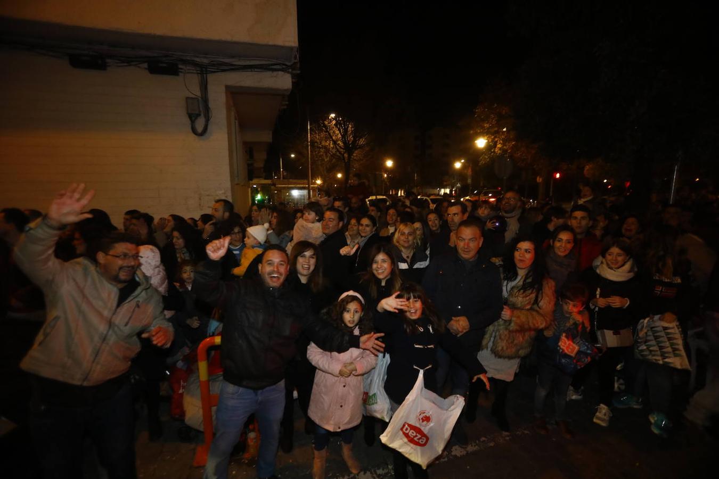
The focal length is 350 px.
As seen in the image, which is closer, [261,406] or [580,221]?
[261,406]

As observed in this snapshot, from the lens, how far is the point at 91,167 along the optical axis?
25.9ft

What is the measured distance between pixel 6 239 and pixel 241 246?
249 centimetres

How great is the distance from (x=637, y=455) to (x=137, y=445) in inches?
205

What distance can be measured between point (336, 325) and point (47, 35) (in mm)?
8861

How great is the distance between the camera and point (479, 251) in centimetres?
394

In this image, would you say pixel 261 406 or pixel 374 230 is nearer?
pixel 261 406

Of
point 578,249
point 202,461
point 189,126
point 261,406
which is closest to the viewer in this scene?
point 261,406

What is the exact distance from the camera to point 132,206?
8203 mm

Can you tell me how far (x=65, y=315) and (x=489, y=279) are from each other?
12.1 ft

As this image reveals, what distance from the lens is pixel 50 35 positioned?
7160 mm

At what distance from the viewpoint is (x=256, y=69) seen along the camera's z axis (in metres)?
8.60

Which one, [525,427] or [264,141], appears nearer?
[525,427]

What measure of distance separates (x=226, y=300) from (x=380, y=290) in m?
1.57

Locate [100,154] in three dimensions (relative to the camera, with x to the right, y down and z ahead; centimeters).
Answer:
(-586, -192, 791)

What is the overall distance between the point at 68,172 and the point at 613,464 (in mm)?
10668

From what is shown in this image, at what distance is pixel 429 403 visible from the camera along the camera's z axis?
9.72 feet

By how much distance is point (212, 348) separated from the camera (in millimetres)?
3908

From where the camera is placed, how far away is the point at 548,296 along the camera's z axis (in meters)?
3.89

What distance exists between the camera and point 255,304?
2.74 metres

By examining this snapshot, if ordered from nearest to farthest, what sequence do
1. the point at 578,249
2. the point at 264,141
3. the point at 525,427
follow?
the point at 525,427 → the point at 578,249 → the point at 264,141

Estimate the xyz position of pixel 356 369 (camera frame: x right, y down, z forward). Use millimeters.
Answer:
(-26, 1142, 3068)

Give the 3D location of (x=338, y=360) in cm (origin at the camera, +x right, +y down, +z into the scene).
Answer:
(-19, 109, 315)
